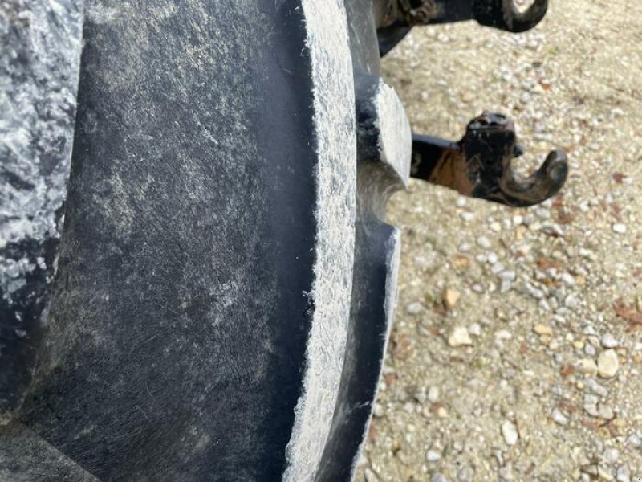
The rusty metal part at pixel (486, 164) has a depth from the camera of 202.8 centimeters.
